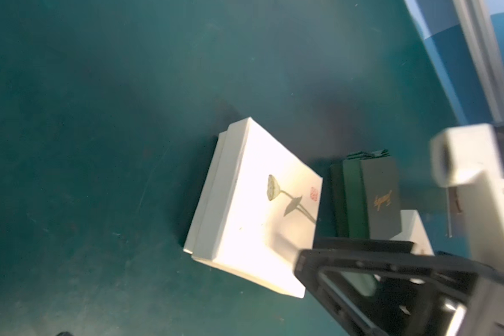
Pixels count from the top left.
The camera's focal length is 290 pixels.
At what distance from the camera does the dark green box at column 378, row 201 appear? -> 28.2 cm.
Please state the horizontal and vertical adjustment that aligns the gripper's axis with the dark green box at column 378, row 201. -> Right by 15.6 cm; down by 6.8 cm.
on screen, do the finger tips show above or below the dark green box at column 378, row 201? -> Below.
